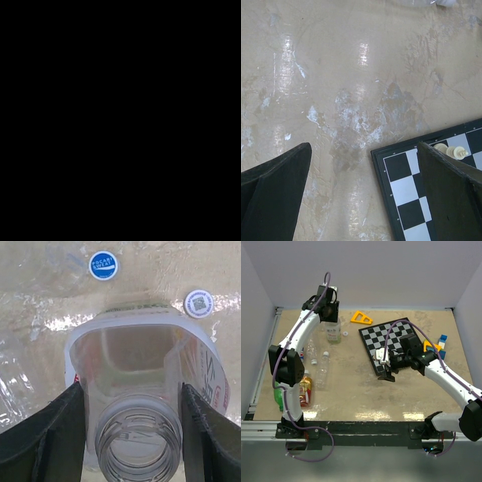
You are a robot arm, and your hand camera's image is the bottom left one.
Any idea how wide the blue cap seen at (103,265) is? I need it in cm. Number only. 2.9
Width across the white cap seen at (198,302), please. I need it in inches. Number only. 1.2
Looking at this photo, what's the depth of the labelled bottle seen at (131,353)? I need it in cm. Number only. 16.1
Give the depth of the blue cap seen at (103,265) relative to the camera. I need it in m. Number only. 0.303
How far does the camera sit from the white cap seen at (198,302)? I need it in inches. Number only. 12.1
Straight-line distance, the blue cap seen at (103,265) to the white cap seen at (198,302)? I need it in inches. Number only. 3.9
